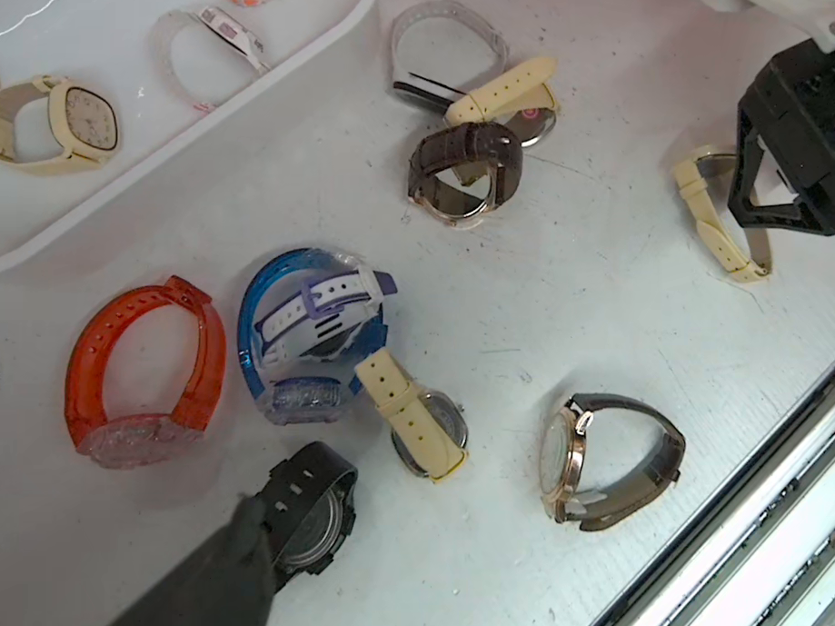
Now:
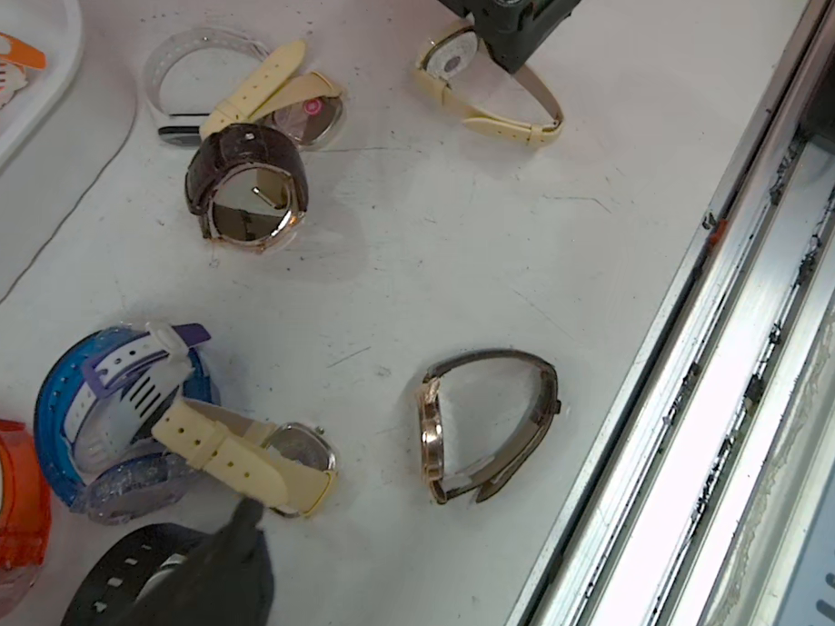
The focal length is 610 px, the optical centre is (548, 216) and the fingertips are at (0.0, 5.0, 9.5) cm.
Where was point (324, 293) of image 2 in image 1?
[493, 284]
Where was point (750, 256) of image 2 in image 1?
out of view
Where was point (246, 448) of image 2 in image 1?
[423, 413]
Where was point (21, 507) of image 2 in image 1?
[206, 378]
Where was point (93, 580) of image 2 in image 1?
[276, 479]
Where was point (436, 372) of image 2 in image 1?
[589, 406]
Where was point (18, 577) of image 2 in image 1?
[186, 437]
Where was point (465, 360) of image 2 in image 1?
[614, 403]
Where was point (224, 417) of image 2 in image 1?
[407, 376]
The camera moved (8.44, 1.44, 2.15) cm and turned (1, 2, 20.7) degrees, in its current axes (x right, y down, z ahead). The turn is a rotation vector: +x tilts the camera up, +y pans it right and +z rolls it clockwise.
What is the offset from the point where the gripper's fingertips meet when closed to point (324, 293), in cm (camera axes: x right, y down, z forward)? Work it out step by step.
In image 1: (493, 284)
Lens distortion: small
Corrected for the turn = (493, 284) rotated by (-1, -2, -20.7) degrees = (501, 314)
Disparity in x = 501 − 324 = 177 px
Pixels from centre = 501 − 548 = -47 px
Depth = (focal length × move right − pixels from centre × move ahead) ÷ disparity = (610 × 8.44 − (-47) × 2.15) ÷ 177 = (5148.4 − (-101.05)) ÷ 177 = 5249.45 ÷ 177 = 29.7 cm
Right of the camera ≈ -10.9 cm
Down from the camera ≈ 3.5 cm
Offset = (right, down, depth) − fingertips = (-10.9, 3.5, 29.7) − (0.0, 5.0, 9.5) = (-10.9, -1.5, 20.2) cm
If I closed now, would that point be between the fingertips? no
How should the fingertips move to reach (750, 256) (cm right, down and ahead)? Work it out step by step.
In image 1: out of view, so can't triangulate
Depth by eye ≈ 31.0 cm
Right of the camera = (x − centre x) × depth ÷ focal length = (750 − 548) × 31.0 ÷ 610 = 10.3 cm
Down from the camera = (y − centre y) × depth ÷ focal length = (256 − 216) × 31.0 ÷ 610 = 2.0 cm
Offset = (right, down, depth) − fingertips = (10.3, 2.0, 31.0) − (0.0, 5.0, 9.5) = (10.3, -3.0, 21.5) cm
If I closed now, would that point be between the fingertips? no
